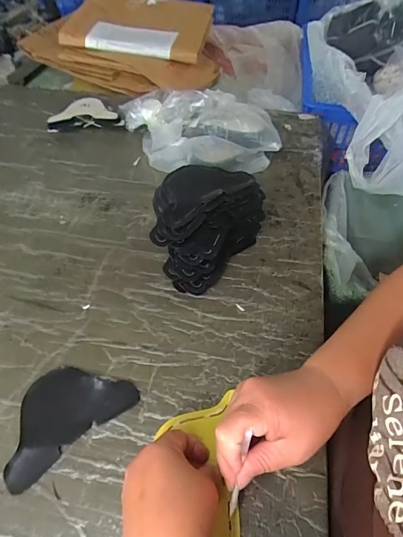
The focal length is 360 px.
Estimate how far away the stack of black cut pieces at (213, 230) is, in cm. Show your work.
Endpoints: (195, 165), (195, 296)
Real size ≈ 18.1 cm
Size in pixels = 296 - 165 = 131 px
Depth = focal length * real size / size in pixels = 360 * 18.1 / 131 = 49.7 cm
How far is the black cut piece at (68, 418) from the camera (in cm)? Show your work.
Endpoints: (4, 482), (132, 382)
Real size ≈ 17.4 cm
Size in pixels = sqrt((132 - 4)^2 + (482 - 382)^2) = 162 px
Depth = focal length * real size / size in pixels = 360 * 17.4 / 162 = 38.7 cm
